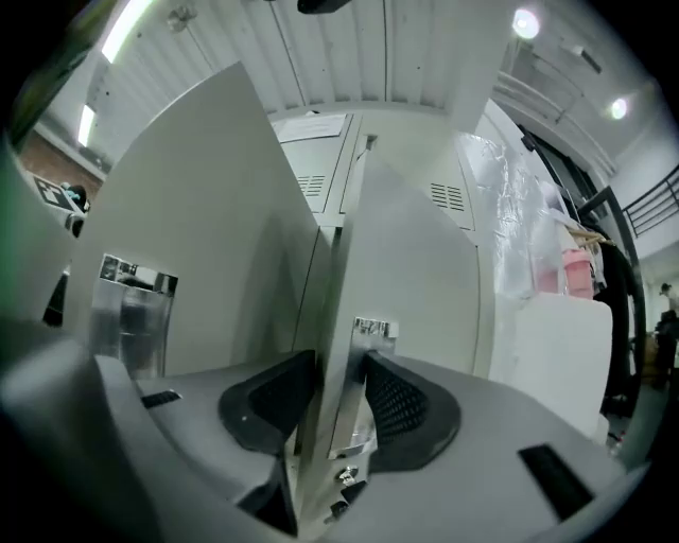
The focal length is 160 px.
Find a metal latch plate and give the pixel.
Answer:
(361, 393)

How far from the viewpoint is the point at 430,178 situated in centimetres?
28.0

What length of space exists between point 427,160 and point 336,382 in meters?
0.433

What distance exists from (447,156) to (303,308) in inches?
18.19

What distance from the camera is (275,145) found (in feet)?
0.396

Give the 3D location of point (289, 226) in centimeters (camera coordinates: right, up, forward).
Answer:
(-5.9, 5.4, 18.1)

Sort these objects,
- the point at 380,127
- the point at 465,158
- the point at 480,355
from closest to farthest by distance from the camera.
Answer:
the point at 480,355, the point at 465,158, the point at 380,127

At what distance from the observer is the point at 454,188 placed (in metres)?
0.266

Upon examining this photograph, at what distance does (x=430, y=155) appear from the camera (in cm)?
29.8

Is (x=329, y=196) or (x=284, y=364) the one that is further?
(x=329, y=196)

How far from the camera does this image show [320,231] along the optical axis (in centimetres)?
28.0

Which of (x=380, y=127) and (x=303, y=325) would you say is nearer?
(x=303, y=325)

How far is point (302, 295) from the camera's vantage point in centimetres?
25.2

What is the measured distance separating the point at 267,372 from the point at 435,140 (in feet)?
1.788

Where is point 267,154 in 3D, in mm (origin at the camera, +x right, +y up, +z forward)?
(-62, 103, 115)

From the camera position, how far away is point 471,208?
24.9 centimetres

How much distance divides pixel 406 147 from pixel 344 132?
17.9cm

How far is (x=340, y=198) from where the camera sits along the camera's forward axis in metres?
0.294
